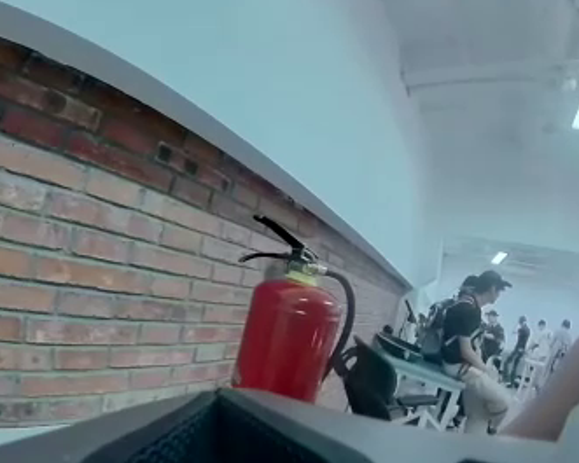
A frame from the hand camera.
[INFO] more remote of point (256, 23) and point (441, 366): Point (441, 366)
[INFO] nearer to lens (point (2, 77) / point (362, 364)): Point (2, 77)
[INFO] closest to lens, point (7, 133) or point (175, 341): Point (7, 133)
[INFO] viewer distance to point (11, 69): 26 centimetres
